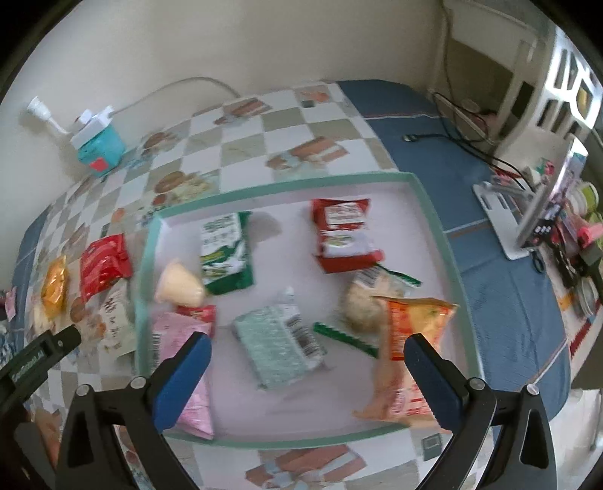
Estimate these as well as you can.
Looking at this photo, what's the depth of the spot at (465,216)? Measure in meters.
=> 0.227 m
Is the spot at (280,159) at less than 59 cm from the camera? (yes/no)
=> Yes
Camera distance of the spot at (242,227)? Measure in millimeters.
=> 209 mm
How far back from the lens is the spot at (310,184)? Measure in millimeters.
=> 223 mm
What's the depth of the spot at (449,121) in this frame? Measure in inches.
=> 12.1 in
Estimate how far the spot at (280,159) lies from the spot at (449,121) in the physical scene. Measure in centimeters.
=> 33.1 cm
